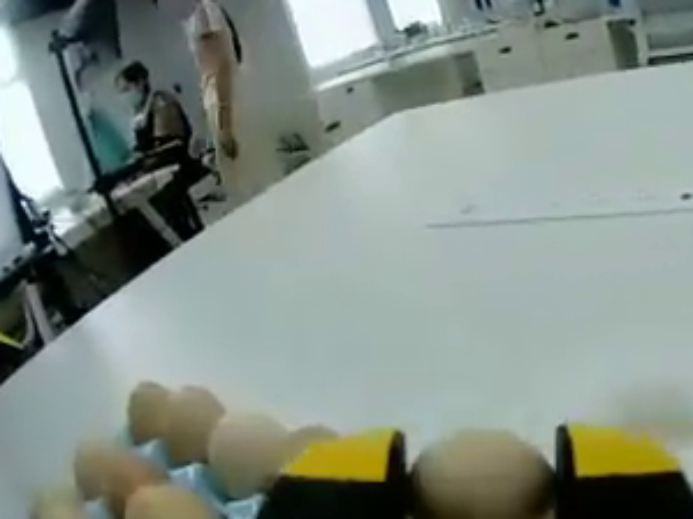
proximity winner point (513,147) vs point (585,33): point (513,147)
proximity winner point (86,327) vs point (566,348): point (566,348)
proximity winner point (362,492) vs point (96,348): point (362,492)
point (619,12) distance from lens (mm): 1917
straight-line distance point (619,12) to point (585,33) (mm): 222
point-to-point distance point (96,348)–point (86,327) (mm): 96
